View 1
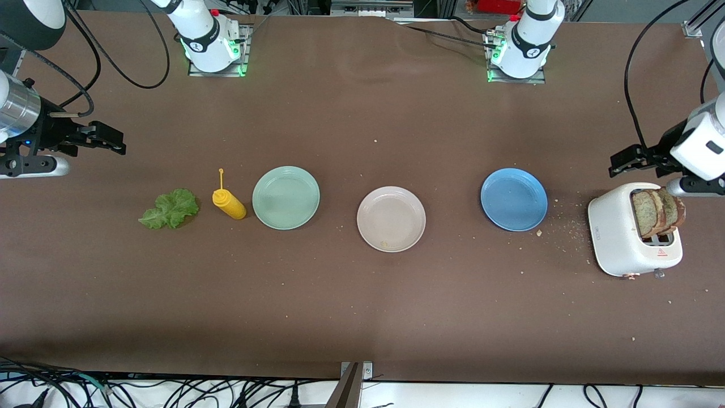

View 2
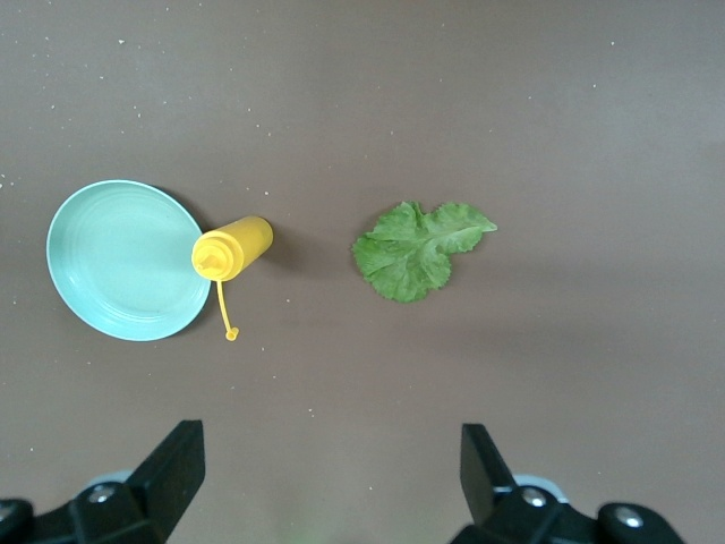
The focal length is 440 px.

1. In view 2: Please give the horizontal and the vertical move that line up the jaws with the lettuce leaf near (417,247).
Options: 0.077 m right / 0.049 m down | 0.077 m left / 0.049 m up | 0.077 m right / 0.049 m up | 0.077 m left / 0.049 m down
0.077 m right / 0.049 m up
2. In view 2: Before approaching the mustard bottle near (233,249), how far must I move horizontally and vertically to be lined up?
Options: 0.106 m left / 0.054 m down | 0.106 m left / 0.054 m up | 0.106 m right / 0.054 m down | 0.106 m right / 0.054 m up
0.106 m left / 0.054 m up
